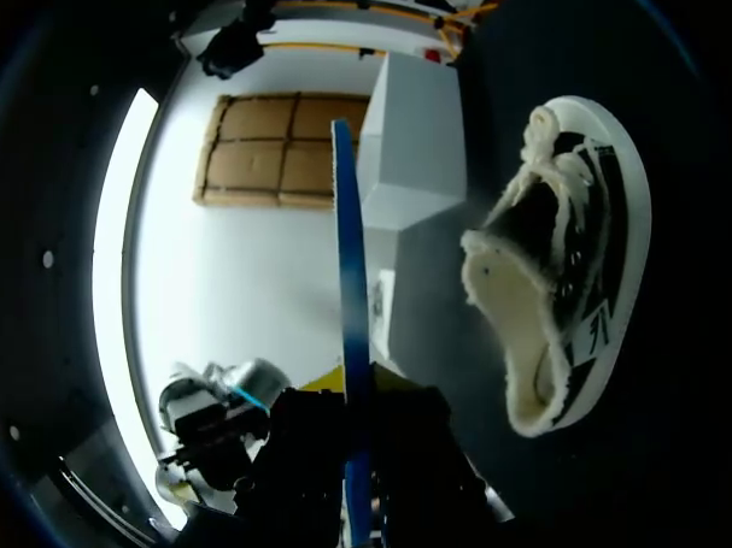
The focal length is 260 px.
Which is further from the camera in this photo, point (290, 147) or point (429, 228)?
point (290, 147)

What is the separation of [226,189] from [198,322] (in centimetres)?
88.7

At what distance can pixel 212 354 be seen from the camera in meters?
1.447

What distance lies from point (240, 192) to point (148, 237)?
2.754 ft

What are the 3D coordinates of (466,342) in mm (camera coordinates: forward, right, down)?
(330, 140, 96)

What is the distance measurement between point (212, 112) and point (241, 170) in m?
0.579

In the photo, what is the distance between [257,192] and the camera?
4.486 feet

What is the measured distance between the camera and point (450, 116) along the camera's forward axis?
35.6 centimetres

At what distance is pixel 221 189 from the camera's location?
133.8 cm

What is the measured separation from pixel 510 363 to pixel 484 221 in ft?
0.685

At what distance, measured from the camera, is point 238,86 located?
137.4 cm

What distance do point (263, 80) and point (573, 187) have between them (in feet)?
6.942

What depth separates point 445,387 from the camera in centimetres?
36.8

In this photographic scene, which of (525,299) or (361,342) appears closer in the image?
(361,342)

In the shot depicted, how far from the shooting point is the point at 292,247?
1.515 meters

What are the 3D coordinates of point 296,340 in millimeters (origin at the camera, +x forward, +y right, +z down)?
(1541, -442, 420)

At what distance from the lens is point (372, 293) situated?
1.616 metres

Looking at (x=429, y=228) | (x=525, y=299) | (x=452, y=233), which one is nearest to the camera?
(x=525, y=299)

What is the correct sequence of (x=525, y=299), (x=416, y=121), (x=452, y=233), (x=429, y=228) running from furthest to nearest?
(x=429, y=228) > (x=452, y=233) > (x=416, y=121) > (x=525, y=299)

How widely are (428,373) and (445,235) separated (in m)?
0.253

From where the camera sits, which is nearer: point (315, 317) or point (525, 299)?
point (525, 299)

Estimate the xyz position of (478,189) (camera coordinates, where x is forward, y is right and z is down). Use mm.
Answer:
(329, 161, -121)

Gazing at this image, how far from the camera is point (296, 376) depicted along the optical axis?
155.8cm
